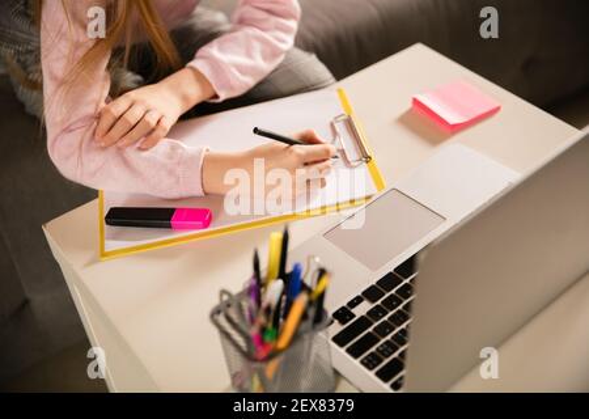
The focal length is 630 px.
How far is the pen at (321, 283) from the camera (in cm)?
48.9
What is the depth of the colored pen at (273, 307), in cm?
50.0
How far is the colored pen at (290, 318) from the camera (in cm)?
47.8
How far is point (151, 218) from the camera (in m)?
0.72
